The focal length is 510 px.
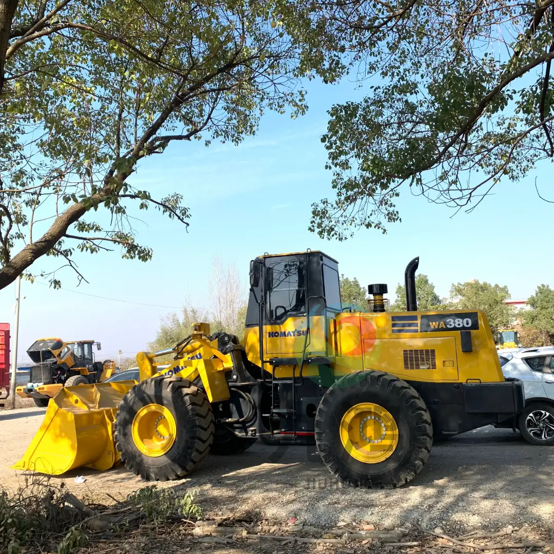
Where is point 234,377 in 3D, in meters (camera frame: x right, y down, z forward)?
(-0.60, 1.43, 7.25)

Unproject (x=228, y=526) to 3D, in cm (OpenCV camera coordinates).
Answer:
(-47, 242, 497)

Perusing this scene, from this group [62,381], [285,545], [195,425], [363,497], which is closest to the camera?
[285,545]

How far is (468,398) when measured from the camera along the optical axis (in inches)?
247

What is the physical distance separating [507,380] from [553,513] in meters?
2.06

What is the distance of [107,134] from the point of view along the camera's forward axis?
8.45m

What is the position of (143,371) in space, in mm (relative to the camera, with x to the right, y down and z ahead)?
(-2073, 1461, 7930)

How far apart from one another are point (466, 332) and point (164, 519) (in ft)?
13.8

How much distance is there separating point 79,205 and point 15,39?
117 inches

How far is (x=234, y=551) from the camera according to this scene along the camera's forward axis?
438 centimetres

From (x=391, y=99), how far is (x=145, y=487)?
6.85 m

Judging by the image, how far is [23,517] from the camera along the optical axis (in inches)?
182

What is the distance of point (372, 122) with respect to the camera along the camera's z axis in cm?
840

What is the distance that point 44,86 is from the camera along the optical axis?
22.1 feet

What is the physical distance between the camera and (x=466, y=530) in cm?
464

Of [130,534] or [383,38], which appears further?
[383,38]

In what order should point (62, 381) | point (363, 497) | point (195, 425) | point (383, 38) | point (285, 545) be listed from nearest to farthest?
point (285, 545) < point (363, 497) < point (195, 425) < point (383, 38) < point (62, 381)

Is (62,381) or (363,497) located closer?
(363,497)

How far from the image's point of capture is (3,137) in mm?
8133

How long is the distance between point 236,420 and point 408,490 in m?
2.51

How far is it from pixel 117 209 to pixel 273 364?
2.85 metres

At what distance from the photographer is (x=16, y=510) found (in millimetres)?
4719

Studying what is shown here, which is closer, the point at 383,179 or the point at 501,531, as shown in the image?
the point at 501,531
